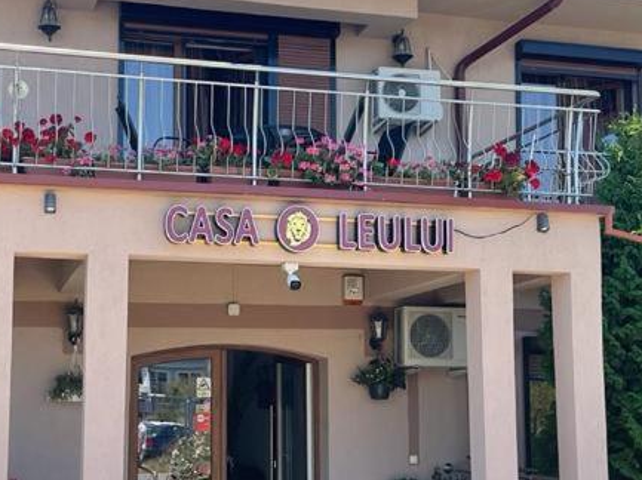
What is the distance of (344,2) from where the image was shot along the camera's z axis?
10788mm

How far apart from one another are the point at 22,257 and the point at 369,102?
4.00 metres

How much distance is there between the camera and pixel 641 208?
33.8 ft

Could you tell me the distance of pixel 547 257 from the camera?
9304 millimetres

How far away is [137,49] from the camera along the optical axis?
1070 cm

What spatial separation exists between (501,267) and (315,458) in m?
3.51

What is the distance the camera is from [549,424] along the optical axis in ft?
37.0

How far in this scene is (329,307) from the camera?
11.3 meters

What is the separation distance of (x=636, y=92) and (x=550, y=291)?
3744 mm

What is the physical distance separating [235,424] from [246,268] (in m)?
2.61

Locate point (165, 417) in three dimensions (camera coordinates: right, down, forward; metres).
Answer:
(-1.69, 1.92, 11.14)

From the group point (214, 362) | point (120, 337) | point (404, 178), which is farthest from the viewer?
point (214, 362)

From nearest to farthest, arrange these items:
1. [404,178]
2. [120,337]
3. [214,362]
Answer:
[120,337] < [404,178] < [214,362]

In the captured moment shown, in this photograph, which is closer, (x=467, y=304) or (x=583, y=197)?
(x=467, y=304)

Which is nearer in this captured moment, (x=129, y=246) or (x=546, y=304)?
(x=129, y=246)

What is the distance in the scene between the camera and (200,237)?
325 inches

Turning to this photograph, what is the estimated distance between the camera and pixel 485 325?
9.03 metres

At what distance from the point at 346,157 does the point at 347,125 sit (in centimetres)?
212

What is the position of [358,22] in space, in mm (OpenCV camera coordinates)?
(383, -2299, 11113)

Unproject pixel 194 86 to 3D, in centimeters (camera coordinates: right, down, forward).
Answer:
(-132, -160, 1083)

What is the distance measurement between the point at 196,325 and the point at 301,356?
1.24 metres

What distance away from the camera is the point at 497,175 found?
9.43 metres
